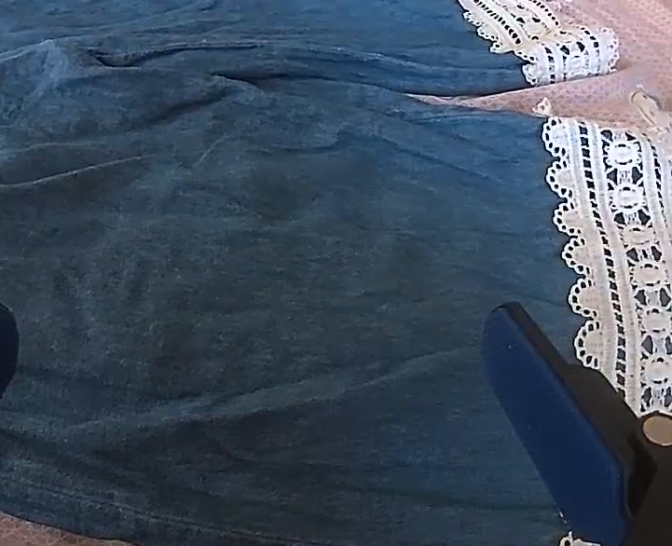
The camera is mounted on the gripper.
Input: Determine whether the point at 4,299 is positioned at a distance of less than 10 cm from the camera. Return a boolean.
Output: False
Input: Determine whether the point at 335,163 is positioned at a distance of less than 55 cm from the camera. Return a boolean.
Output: True
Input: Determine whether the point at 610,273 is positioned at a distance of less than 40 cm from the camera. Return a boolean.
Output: True
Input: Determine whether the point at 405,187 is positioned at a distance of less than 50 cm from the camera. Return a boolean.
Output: True
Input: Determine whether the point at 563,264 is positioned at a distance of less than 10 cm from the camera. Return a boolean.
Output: False
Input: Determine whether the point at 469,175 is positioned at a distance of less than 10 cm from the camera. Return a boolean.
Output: False
